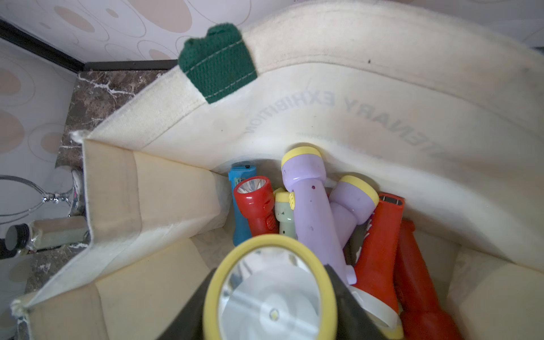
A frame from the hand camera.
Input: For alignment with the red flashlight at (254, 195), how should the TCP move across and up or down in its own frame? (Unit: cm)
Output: The gripper should go 2.0 cm left and 3.0 cm down.
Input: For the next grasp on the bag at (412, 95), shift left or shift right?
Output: For the bag at (412, 95), it's right.
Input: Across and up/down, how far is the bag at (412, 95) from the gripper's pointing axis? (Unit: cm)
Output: The in-plane displacement from the gripper axis to the bag at (412, 95) amounts to 6.9 cm right and 7.6 cm up.
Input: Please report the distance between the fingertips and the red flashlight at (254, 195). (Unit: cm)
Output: Estimated at 11.8 cm.
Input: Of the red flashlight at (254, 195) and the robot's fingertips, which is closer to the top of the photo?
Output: The red flashlight at (254, 195) is closer to the top edge than the robot's fingertips.
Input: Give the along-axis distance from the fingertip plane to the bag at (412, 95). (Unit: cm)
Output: About 3.7 cm, forward only.
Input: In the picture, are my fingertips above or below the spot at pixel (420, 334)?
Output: The fingertips appear above the spot at pixel (420, 334) in the picture.
